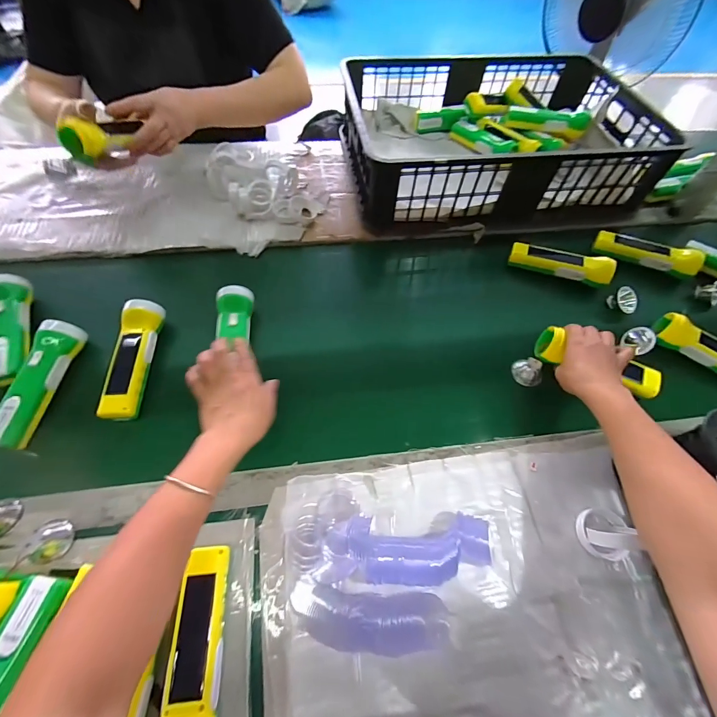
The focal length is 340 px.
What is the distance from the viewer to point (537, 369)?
49.9 centimetres

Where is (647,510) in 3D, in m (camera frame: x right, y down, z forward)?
(0.254, 0.134, 0.298)

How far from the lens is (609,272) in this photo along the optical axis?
0.571m

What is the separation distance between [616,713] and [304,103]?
103.9 cm

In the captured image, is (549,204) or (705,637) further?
(549,204)

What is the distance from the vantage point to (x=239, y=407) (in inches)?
14.69

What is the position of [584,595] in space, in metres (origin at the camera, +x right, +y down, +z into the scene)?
(0.245, 0.257, 0.369)

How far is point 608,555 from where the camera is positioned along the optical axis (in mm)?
384

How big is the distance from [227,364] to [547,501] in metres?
0.421

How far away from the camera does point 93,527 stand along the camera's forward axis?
1.266ft

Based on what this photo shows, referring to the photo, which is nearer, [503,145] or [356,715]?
[356,715]

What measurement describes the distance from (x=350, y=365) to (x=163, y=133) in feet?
1.773

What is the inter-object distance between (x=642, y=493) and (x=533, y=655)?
0.198m

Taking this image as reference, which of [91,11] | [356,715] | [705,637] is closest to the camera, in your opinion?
[705,637]

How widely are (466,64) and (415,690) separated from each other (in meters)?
1.104

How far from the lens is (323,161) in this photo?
0.777 meters

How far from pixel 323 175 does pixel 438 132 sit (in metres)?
0.315

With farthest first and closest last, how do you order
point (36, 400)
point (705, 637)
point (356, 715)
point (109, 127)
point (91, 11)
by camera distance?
point (91, 11) → point (109, 127) → point (36, 400) → point (356, 715) → point (705, 637)

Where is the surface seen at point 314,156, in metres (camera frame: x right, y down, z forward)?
(-0.102, -0.469, 0.788)

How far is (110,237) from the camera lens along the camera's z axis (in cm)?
62.1

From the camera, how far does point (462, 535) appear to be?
358 mm

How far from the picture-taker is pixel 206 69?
710 mm

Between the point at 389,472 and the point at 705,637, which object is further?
the point at 389,472
